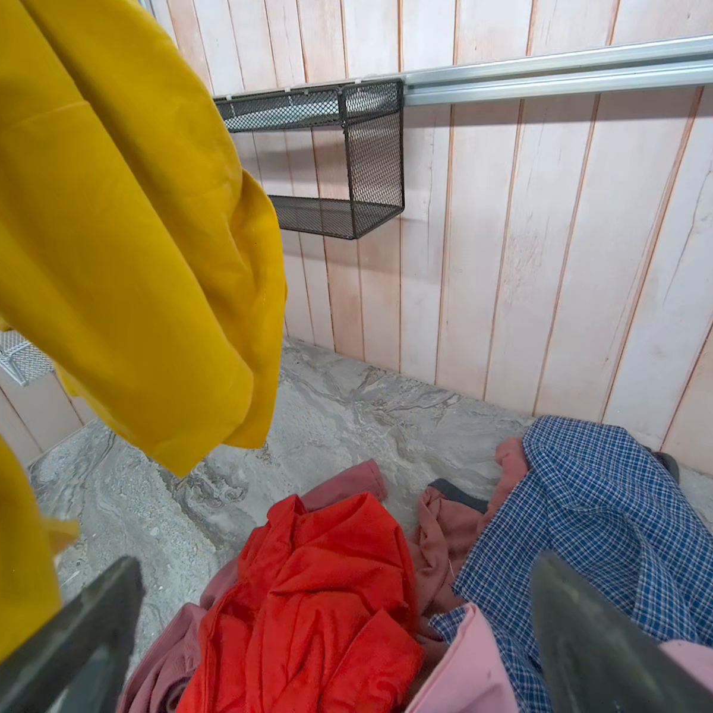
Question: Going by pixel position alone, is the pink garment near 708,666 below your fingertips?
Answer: yes

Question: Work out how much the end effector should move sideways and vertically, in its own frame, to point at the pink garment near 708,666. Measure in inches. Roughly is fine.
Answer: right by 8 inches; down by 6 inches

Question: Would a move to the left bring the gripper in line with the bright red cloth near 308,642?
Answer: yes

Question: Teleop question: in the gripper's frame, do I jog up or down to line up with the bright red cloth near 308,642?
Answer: down

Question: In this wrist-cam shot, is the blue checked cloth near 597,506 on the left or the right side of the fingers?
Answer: right

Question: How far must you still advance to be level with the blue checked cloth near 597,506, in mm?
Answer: 192 millimetres

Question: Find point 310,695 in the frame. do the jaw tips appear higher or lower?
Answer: higher

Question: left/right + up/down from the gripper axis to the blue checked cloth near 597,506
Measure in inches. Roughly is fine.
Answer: right by 9 inches; down by 7 inches

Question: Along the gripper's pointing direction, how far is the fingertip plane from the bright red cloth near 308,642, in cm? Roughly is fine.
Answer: 9 centimetres

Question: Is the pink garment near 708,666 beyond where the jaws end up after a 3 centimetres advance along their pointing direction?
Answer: yes

